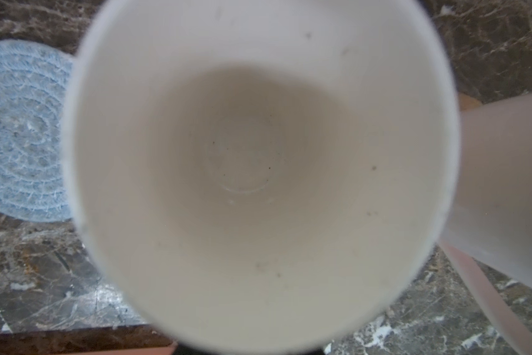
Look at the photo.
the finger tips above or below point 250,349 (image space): Above.
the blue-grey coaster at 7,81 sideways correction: Left 0.147 metres.
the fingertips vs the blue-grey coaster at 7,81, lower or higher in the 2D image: Lower.
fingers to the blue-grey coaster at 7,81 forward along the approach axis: 0.073 metres.
